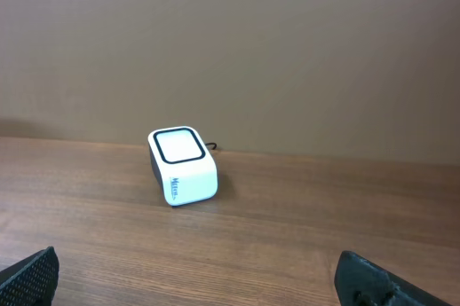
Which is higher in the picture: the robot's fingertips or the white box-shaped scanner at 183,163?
the white box-shaped scanner at 183,163
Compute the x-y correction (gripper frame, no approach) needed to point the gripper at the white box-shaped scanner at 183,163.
left by 2 cm and down by 12 cm
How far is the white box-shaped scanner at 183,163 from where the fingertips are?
around 35 cm
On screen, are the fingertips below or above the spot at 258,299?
above
